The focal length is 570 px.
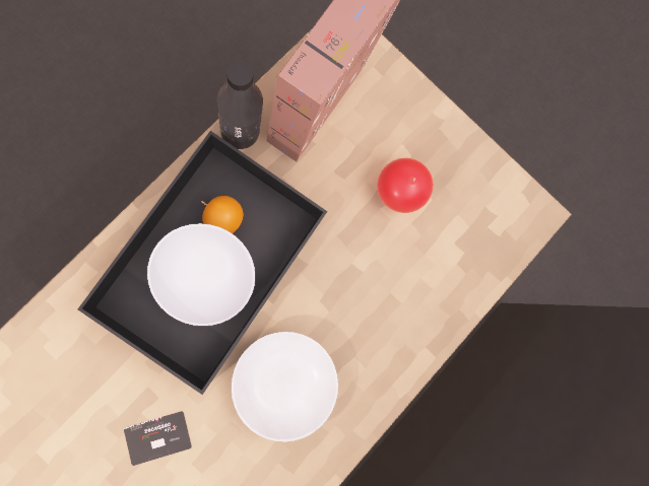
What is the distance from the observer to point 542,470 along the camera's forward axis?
91.7cm

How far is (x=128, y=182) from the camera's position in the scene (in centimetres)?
146.7

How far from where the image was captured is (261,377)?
841 millimetres

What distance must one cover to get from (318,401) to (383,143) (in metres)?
0.41

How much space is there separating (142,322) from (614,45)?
1.59 m

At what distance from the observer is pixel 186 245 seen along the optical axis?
816 millimetres

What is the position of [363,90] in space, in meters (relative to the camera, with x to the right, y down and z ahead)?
(0.061, -0.243, 0.907)

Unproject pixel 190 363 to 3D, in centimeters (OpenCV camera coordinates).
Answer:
(-19.5, 17.5, 82.8)

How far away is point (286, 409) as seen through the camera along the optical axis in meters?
0.84

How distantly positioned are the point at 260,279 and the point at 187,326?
0.413 ft

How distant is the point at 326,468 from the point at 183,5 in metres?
1.25

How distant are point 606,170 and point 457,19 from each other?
2.000 ft

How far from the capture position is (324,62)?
61.7 centimetres

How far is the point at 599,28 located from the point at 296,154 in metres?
1.32

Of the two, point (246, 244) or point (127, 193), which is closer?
point (246, 244)

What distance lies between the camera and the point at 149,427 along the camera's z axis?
0.81 m

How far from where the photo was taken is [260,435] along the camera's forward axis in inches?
31.75

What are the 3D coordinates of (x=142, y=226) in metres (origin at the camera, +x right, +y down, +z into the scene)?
(-0.247, -0.022, 0.765)

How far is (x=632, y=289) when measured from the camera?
1.65 m
